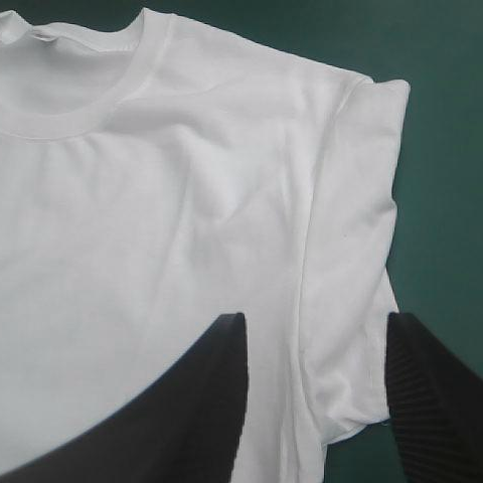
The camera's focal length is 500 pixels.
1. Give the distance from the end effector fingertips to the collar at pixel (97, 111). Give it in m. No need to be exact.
0.32
